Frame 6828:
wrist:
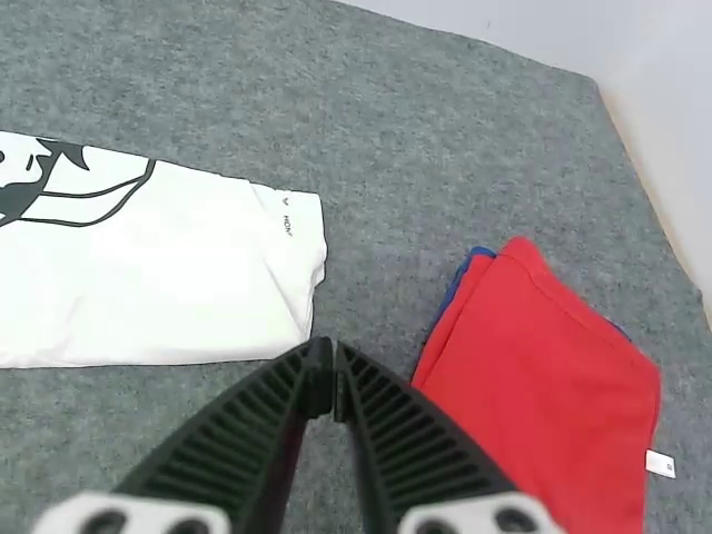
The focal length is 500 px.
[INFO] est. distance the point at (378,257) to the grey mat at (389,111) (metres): 0.159
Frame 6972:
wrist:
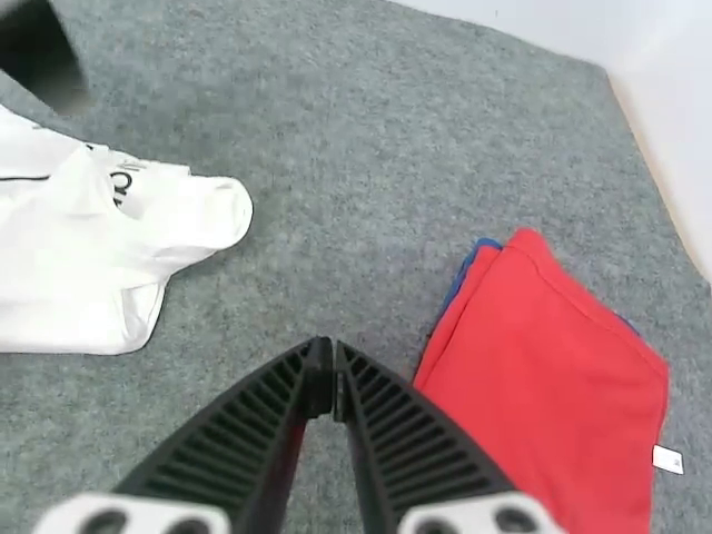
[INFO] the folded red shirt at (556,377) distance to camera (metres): 0.321
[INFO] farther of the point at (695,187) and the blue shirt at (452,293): point at (695,187)
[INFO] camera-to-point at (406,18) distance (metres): 0.511
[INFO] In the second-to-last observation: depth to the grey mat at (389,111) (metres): 0.452
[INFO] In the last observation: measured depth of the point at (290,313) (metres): 0.311
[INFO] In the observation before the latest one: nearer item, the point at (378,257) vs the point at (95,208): point at (95,208)
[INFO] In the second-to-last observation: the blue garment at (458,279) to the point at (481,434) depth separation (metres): 0.055
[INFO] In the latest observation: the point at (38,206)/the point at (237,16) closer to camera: point at (38,206)
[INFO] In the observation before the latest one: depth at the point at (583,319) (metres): 0.363
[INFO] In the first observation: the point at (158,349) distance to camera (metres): 0.278
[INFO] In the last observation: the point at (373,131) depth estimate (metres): 0.415
